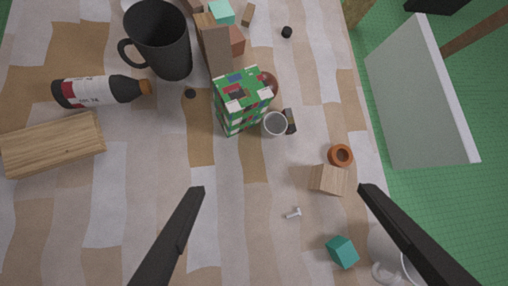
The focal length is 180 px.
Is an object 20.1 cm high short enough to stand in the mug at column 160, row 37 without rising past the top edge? no
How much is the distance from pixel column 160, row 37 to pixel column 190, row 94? 13.3 cm
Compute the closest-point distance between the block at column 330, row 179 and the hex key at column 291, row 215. 4.1 cm
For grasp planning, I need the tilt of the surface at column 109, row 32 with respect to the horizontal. 0 degrees
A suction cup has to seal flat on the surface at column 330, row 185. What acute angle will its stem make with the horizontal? 90 degrees
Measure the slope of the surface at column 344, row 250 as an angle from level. 1 degree
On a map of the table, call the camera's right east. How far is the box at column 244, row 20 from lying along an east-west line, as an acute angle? 75 degrees
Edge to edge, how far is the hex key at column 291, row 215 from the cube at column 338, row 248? 7.6 cm
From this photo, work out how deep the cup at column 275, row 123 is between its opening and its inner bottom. 3.8 cm
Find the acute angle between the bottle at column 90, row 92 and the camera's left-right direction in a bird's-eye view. 13 degrees
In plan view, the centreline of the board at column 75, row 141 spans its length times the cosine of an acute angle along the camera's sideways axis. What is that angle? 24 degrees
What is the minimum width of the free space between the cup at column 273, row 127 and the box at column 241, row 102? 0.6 cm
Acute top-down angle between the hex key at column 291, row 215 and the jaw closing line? 15 degrees
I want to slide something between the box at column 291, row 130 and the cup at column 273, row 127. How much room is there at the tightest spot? 1.0 cm
